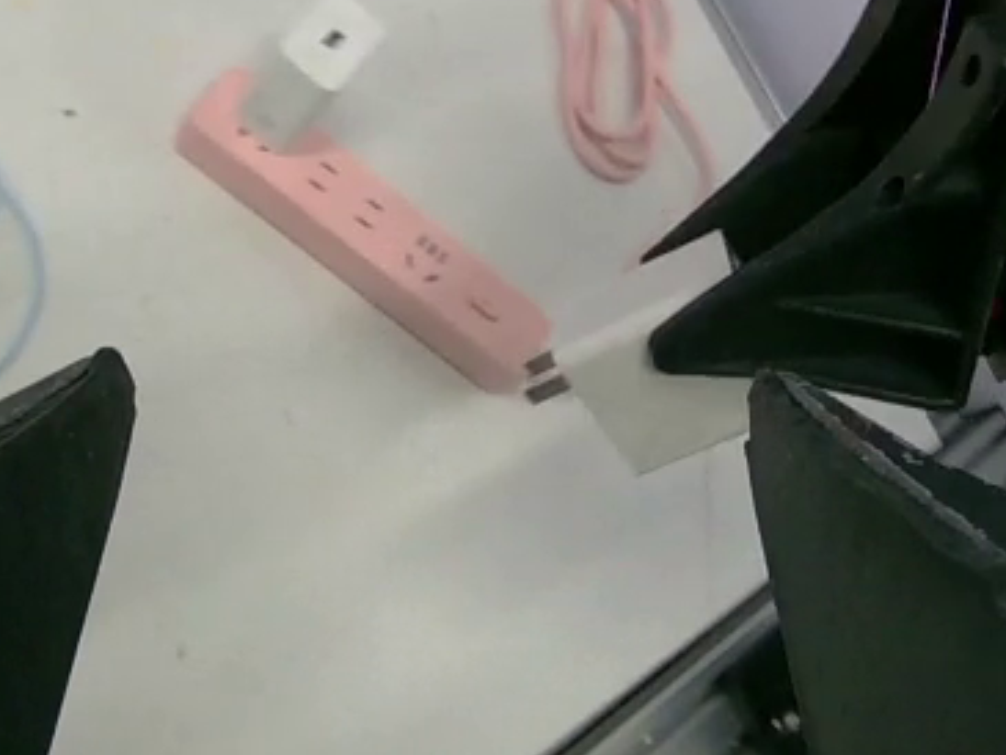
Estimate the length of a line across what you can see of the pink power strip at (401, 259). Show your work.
Physical size: about 19.8 cm
Edges: (200, 102), (530, 360)
Size in the image = sqrt((530 - 200)^2 + (360 - 102)^2) = 419 px
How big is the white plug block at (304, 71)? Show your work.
Physical size: about 7.4 cm
Edges: (255, 132), (360, 4)
Size in the image = sqrt((360 - 255)^2 + (132 - 4)^2) = 166 px
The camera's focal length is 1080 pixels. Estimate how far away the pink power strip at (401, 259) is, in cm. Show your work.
Distance from the camera = focal length * physical size / size in the image = 1080 * 19.8 / 419 = 51.0 cm
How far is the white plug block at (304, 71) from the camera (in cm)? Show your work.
Distance from the camera = focal length * physical size / size in the image = 1080 * 7.4 / 166 = 48.1 cm
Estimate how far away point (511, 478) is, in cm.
53.1
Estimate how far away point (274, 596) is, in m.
0.438
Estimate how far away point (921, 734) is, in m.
0.090
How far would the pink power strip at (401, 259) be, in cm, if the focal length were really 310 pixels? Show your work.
Distance from the camera = focal length * physical size / size in the image = 310 * 19.8 / 419 = 14.6 cm
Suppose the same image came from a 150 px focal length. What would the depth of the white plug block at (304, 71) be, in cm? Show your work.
Distance from the camera = focal length * physical size / size in the image = 150 * 7.4 / 166 = 6.7 cm
